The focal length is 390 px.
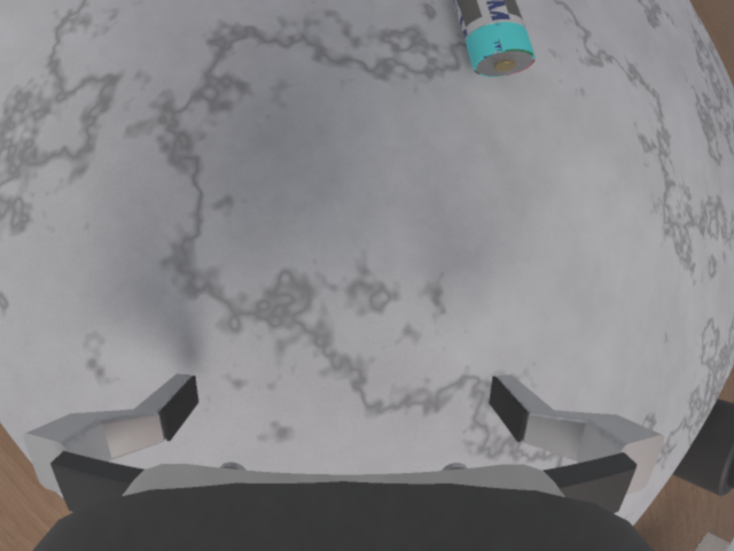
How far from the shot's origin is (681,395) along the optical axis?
19.5 cm

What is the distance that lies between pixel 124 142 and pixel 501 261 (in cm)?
14.3

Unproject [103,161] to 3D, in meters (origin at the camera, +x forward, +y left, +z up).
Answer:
(0.104, 0.087, 0.038)

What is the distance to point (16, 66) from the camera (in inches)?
3.51

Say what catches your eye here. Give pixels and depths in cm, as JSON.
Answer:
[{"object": "battery", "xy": [494, 37], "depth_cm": 11.9}]

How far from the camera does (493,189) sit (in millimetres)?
144

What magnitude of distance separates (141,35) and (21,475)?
103.7 cm

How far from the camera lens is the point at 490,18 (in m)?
0.12

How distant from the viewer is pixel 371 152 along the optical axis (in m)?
0.13

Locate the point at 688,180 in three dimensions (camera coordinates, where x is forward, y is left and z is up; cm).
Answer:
(19.1, -21.5, 6.2)

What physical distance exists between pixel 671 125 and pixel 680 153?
0.74 inches

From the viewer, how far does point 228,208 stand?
0.12 meters

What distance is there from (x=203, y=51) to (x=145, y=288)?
0.08 m

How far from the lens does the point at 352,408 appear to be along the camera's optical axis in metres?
0.13

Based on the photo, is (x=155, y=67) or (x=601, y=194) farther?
(x=601, y=194)

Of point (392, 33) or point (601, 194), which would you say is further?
point (601, 194)

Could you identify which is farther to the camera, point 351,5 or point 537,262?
point 537,262

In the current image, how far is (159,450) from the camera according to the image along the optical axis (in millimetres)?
111
